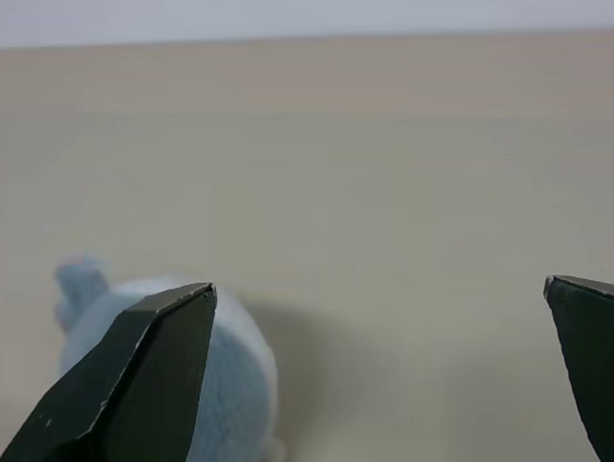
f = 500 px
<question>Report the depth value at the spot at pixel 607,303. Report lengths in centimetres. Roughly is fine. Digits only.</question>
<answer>8</answer>
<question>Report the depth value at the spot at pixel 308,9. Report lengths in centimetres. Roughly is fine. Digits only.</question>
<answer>54</answer>
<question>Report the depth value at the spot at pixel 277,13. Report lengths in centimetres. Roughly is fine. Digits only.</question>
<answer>55</answer>
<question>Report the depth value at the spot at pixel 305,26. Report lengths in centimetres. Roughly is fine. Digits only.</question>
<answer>55</answer>
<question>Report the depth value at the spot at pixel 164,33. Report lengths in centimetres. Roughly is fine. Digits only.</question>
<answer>62</answer>
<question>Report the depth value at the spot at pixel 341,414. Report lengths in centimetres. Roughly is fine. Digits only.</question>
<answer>20</answer>
